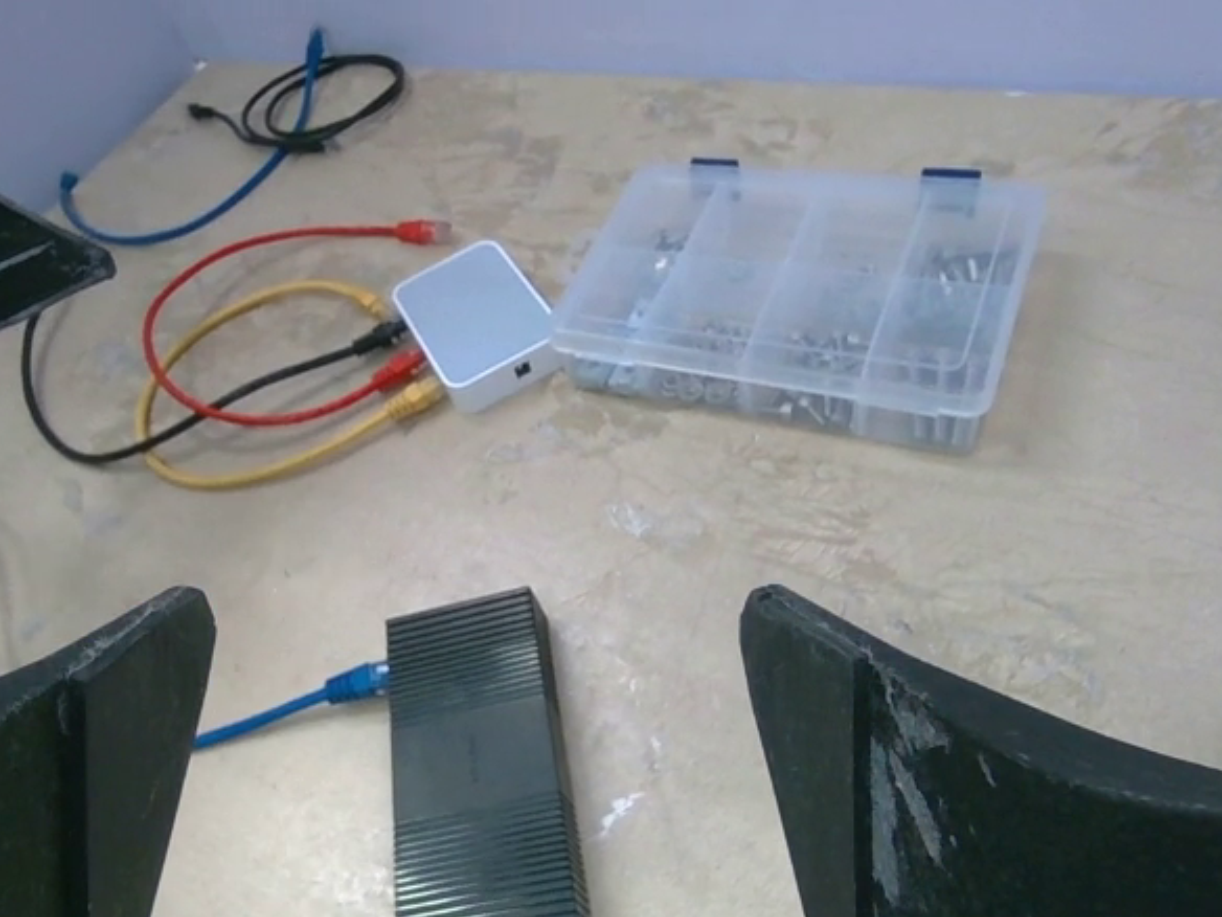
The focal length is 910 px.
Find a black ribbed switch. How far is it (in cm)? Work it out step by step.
Pixel: (490, 878)
Opposite edges: (394, 797), (568, 771)
Apparent span = √((568 - 394)² + (797 - 771)²) = 176 px
Actual span ≈ 6.7 cm
Depth = focal length × actual span / apparent span = 910 × 6.7 / 176 = 34.6 cm
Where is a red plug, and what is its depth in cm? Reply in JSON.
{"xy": [421, 233], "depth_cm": 58.7}
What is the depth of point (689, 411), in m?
0.447
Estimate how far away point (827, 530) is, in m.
0.388
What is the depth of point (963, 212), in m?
0.416
